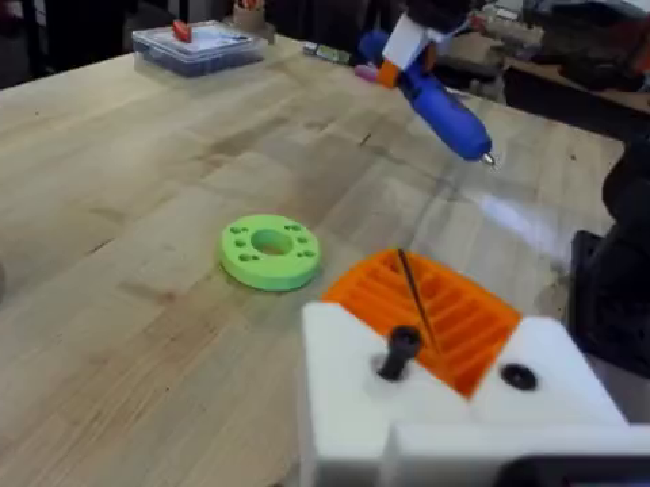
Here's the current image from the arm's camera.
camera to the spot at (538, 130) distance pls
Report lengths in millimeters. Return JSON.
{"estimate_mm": 864}

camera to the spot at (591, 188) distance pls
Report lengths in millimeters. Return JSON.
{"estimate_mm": 714}

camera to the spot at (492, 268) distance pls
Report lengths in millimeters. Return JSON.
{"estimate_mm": 508}

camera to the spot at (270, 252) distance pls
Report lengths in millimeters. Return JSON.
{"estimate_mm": 446}

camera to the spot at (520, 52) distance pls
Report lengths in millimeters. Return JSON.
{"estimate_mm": 1965}

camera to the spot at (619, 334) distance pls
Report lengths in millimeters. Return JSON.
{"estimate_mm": 438}

